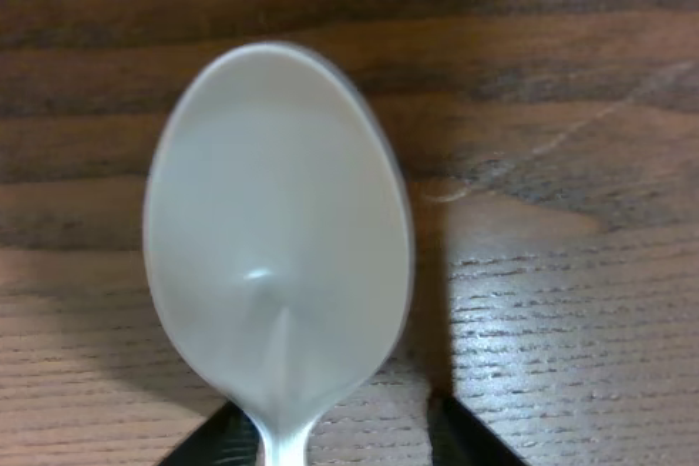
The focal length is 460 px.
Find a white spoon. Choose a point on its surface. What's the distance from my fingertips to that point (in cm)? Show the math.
Where the fingertips would meet: at (332, 421), depth ≈ 9.5 cm
White spoon: at (279, 234), depth ≈ 7.1 cm
Forward = object depth − fingertip depth = 7.1 − 9.5 = -2.4 cm
Right of the fingertips ≈ -0.8 cm
Down from the fingertips ≈ -3.7 cm
Total distance = √(forward² + right² + down²) = √((-2.4)² + (-0.8)² + (-3.7)²) = 4.5 cm
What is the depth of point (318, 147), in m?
0.07
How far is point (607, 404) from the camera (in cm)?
9.5
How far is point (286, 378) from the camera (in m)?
0.08
